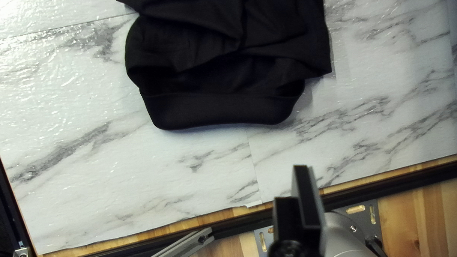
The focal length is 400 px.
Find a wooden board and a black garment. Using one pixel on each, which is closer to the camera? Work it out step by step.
Wooden board: at (448, 219), depth ≈ 61.1 cm
Black garment: at (227, 38), depth ≈ 48.0 cm
Compare the depths: 48.0 < 61.1
Closer: black garment
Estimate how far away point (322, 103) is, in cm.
54.1
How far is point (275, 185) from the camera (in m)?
0.553
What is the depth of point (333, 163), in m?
0.560
